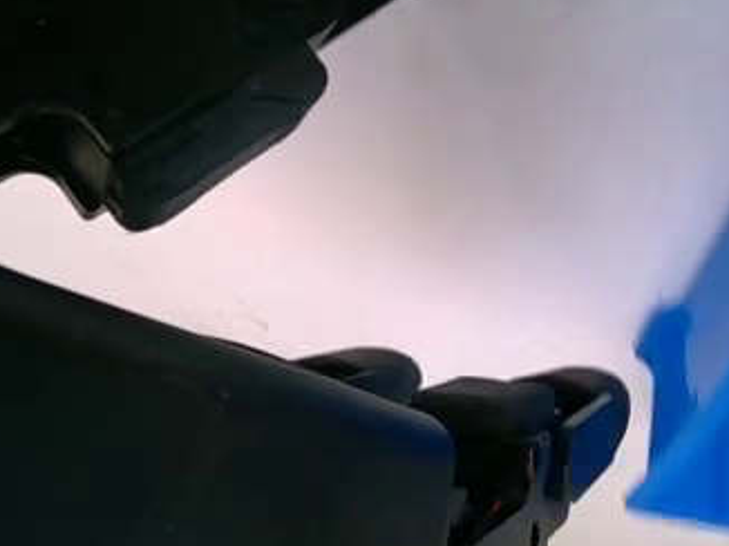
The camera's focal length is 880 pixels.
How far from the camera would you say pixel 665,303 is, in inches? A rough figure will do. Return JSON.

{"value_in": 13}

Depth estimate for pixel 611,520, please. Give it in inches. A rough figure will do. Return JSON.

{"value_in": 18}

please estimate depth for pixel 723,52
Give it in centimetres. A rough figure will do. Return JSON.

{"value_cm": 24}

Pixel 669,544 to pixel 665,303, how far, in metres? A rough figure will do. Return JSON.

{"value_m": 0.20}

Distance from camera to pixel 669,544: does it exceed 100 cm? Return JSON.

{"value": false}

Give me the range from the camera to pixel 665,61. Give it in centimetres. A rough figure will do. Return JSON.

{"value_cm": 24}

